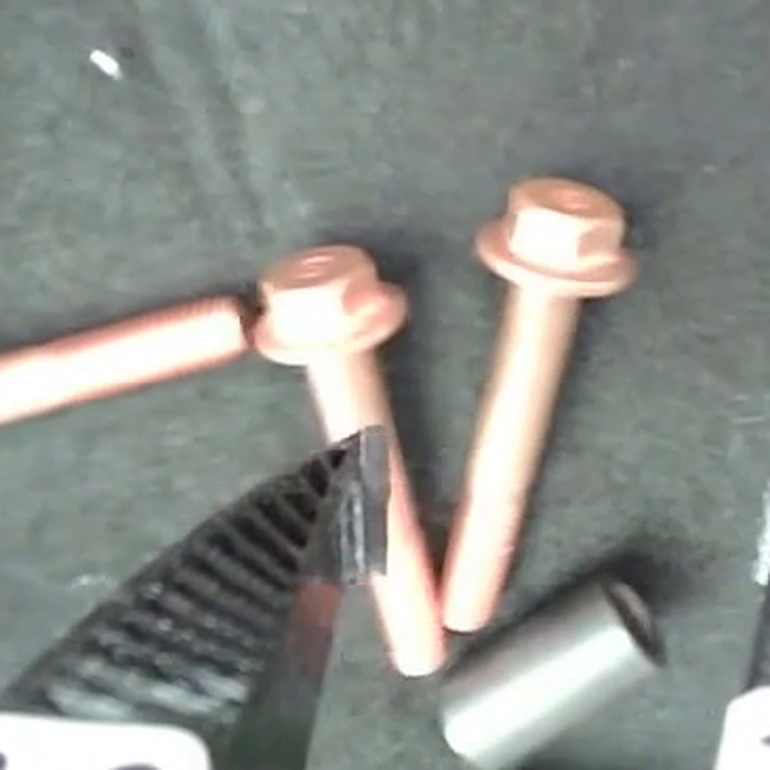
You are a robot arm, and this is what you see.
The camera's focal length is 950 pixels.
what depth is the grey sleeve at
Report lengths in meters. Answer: Its depth is about 0.154 m.
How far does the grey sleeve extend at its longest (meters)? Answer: I'd say 0.041 m.
